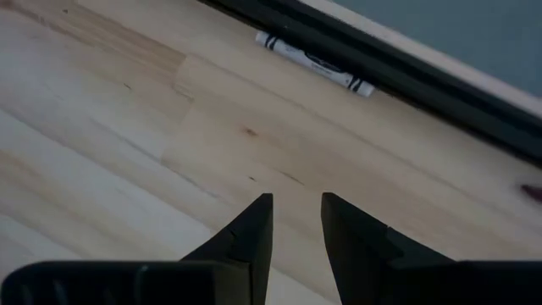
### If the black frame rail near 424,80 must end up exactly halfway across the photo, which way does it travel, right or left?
left

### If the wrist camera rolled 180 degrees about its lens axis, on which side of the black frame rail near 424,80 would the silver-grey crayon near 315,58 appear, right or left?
right

